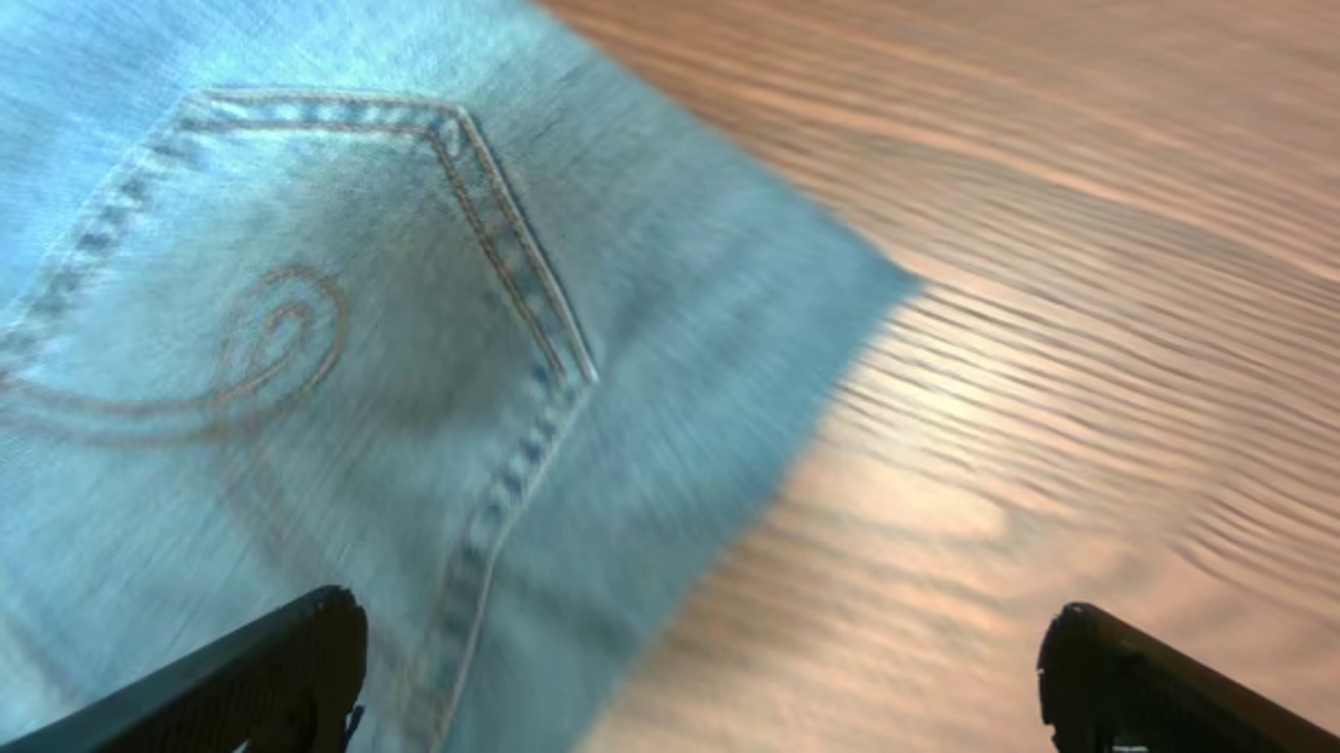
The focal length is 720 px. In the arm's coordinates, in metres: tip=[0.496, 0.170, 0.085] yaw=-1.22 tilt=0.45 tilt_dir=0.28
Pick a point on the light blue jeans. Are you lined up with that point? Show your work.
Light blue jeans: at (433, 325)
Going straight down, the gripper lands at: (693, 529)
Error right in the picture ≈ -0.052 m
Error up in the picture ≈ 0.042 m
Picture right, in the arm's axes = (cos(yaw), sin(yaw)) = (cos(-1.22), sin(-1.22)) = (0.344, -0.939)
Picture up, in the arm's axes = (-sin(yaw), cos(yaw)) = (0.939, 0.344)
Move = error right · picture right + error up · picture up = -0.052 · (0.344, -0.939) + 0.042 · (0.939, 0.344) = (0.022, 0.063) m
Goal = tip + move = (0.496, 0.170) + (0.022, 0.063) = (0.518, 0.233) m
Length of the move = √(0.022² + 0.063²) = 0.067 m
Lined up (within 0.02 m)? 0.067 ≥ 0.02, so no
